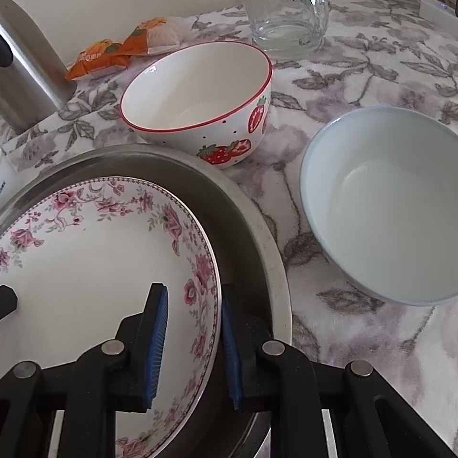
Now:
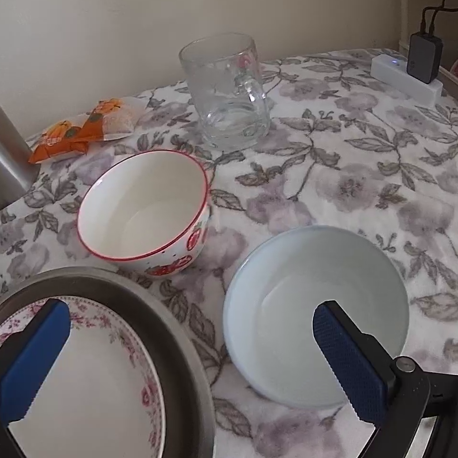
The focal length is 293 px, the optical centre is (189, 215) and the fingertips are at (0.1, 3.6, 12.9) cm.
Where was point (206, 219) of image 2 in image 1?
[269, 99]
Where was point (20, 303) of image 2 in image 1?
[45, 194]
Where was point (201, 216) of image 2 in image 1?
[265, 92]
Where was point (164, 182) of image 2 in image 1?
[222, 72]
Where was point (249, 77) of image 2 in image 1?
out of view
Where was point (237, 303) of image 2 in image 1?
[315, 171]
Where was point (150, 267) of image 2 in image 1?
[205, 146]
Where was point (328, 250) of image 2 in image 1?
[410, 136]
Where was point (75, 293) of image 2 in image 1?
[112, 173]
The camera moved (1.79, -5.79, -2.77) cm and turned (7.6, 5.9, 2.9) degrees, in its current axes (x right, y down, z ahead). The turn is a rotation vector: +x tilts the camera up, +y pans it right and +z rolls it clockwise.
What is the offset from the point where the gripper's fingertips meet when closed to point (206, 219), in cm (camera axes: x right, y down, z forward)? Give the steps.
Same point in image 1: (269, 99)
Lens distortion: too large to triangulate
Estimated depth ≈ 22.2 cm
Right of the camera = (x - centre x) * depth / focal length = (206 - 189) * 22.2 / 293 = 1.3 cm
Down from the camera = (y - centre y) * depth / focal length = (219 - 215) * 22.2 / 293 = 0.3 cm
Offset = (right, down, depth) - fingertips = (1.3, 0.3, 22.2) - (0.1, 3.6, 12.9) = (1.2, -3.3, 9.3) cm
Is that point where the fingertips would close? no
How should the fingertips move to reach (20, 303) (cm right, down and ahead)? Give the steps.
Same point in image 1: (45, 194)
Lens distortion: too large to triangulate
Estimated depth ≈ 21.2 cm
Right of the camera ≈ -14.4 cm
Down from the camera ≈ 7.5 cm
Offset = (right, down, depth) - fingertips = (-14.4, 7.5, 21.2) - (0.1, 3.6, 12.9) = (-14.5, 3.9, 8.3) cm
Is that point where the fingertips would close? no
